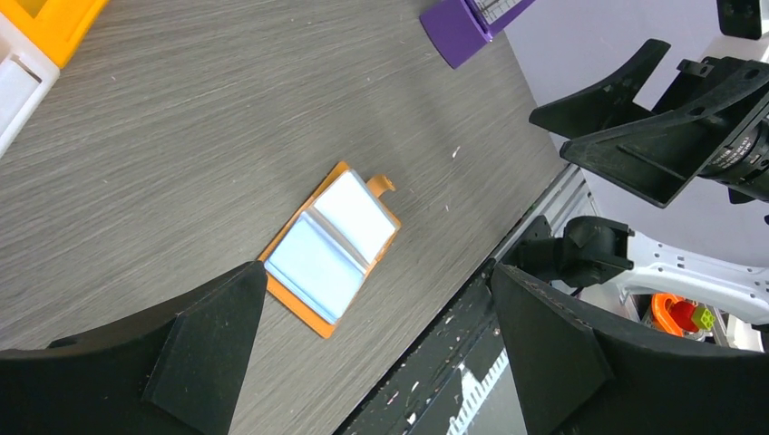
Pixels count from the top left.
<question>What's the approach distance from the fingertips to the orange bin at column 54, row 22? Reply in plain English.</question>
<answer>18.3 centimeters along the approach axis.</answer>
